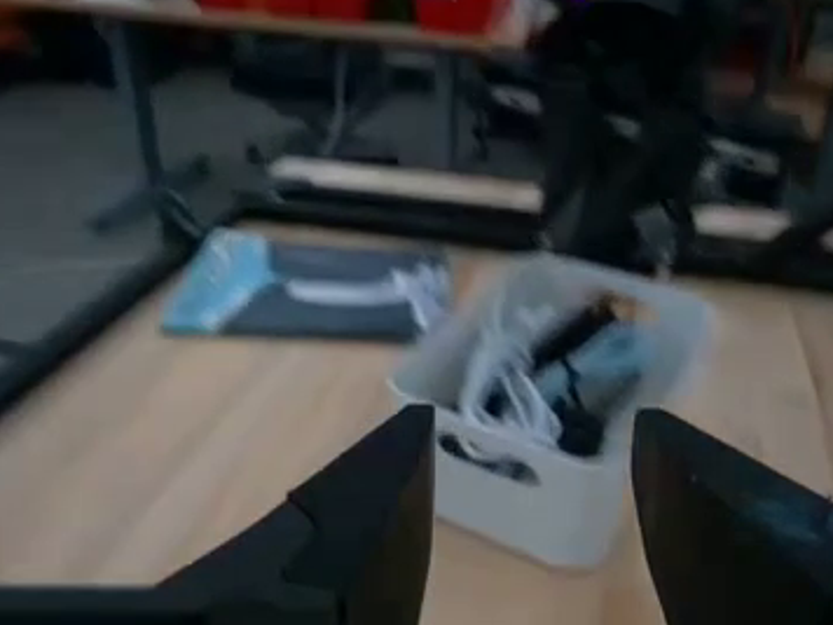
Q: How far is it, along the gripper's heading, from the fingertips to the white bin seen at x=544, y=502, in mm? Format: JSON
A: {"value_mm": 228}
